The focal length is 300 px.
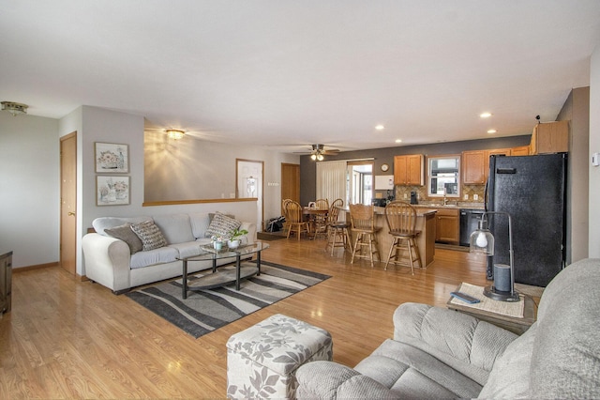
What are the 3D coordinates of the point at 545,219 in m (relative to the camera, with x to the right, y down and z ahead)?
(3.06, 0.24, 3.70)

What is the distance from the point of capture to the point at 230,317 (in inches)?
116

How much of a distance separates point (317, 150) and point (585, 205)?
5034 millimetres

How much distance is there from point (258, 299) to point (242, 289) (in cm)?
39

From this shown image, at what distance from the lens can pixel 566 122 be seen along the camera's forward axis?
3.52 meters

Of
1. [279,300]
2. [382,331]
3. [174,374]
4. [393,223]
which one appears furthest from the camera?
[393,223]

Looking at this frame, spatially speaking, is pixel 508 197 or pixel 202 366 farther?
pixel 508 197

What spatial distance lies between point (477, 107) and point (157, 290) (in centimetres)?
491

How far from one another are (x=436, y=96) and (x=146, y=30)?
124 inches

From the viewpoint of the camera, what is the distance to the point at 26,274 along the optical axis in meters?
4.43

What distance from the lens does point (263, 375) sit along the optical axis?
1.59 meters

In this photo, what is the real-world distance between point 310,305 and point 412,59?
265 cm

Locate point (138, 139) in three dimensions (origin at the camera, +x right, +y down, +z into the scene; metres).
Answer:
(-2.52, -0.94, 4.61)

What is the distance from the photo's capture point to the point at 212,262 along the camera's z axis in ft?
14.9

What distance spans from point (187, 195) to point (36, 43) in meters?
4.47

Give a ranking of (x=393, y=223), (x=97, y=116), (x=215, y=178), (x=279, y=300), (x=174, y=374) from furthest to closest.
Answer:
1. (x=215, y=178)
2. (x=393, y=223)
3. (x=97, y=116)
4. (x=279, y=300)
5. (x=174, y=374)

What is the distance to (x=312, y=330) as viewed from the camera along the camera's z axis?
1.85m

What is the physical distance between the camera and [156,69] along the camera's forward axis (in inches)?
111

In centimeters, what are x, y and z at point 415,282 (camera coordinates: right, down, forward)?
(162, 115, 414)

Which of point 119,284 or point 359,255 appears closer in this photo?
point 119,284

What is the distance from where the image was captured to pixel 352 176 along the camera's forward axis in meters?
8.75

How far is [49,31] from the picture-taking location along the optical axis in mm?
2154

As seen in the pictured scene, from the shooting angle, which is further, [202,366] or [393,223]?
[393,223]
